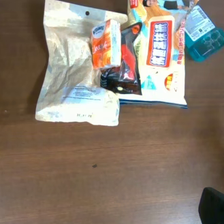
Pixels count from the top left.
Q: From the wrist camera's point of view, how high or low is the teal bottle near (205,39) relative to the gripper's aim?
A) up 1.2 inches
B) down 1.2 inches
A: A) up 1.2 inches
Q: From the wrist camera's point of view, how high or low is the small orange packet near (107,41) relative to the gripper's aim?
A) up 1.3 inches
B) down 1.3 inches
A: A) up 1.3 inches
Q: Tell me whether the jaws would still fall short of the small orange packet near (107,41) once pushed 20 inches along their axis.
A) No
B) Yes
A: A) No
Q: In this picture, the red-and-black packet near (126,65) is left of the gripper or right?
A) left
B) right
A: B) right
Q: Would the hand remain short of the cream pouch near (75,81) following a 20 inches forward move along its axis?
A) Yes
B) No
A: B) No
